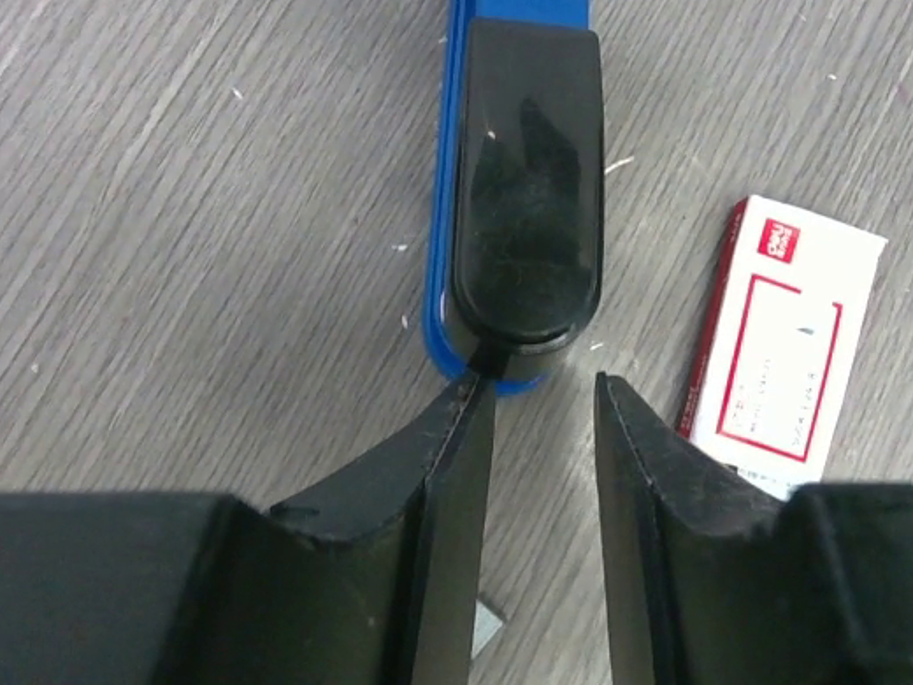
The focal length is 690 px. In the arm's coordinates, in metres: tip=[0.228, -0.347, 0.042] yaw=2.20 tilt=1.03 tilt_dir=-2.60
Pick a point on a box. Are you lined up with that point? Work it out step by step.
Box: at (787, 306)
Where the gripper would land if it went straight down: (541, 378)
Gap right in the image ≈ 0.065 m
Gap up in the image ≈ 0.020 m
Image right, in the arm's axes = (cos(yaw), sin(yaw)) = (cos(2.20), sin(2.20)) = (-0.589, 0.808)
Image up, in the arm's axes = (-sin(yaw), cos(yaw)) = (-0.808, -0.589)
Move = gap right × image right + gap up × image up = 0.065 × (-0.589, 0.808) + 0.020 × (-0.808, -0.589) = (-0.054, 0.041) m
Target = tip + move = (0.228, -0.347) + (-0.054, 0.041) = (0.174, -0.306) m
Distance to move = √((-0.054)² + 0.041²) = 0.068 m
Lined up (within 0.02 m)? 0.068 ≥ 0.02, so no
